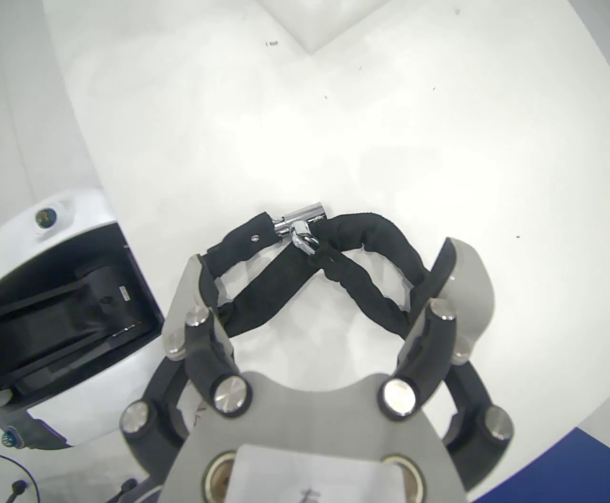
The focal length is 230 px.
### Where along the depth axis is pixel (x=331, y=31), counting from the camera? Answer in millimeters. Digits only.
218

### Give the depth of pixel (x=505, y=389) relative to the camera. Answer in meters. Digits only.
0.218

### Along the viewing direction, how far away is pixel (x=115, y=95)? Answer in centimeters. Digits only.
21.0

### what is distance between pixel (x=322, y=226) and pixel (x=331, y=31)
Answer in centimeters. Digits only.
19.3

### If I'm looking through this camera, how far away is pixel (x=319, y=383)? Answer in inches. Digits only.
8.2

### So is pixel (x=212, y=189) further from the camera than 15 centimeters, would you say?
yes

